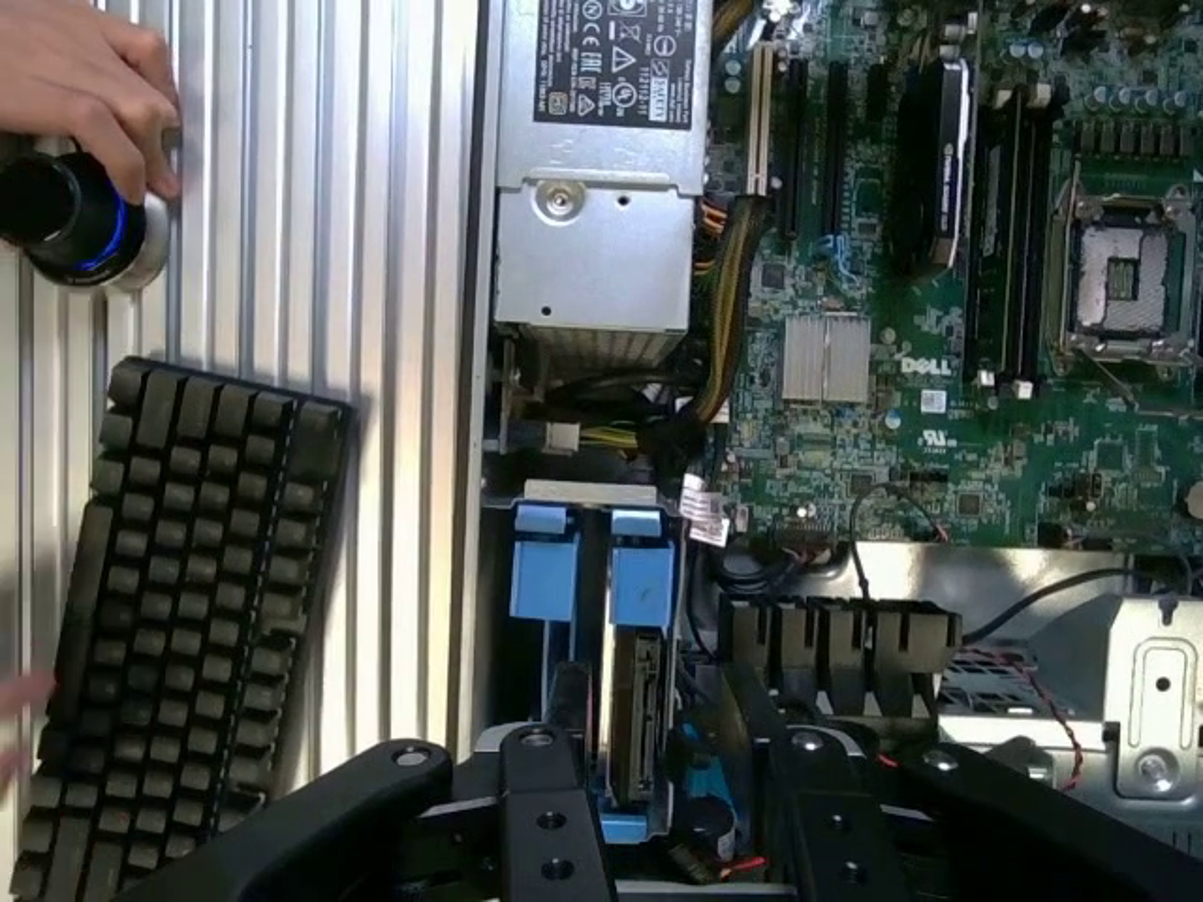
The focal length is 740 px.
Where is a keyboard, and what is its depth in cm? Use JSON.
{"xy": [202, 555], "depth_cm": 37.7}
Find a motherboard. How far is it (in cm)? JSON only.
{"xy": [970, 333], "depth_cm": 38.1}
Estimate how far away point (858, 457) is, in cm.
38.9
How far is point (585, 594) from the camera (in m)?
0.29
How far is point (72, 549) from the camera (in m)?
0.41
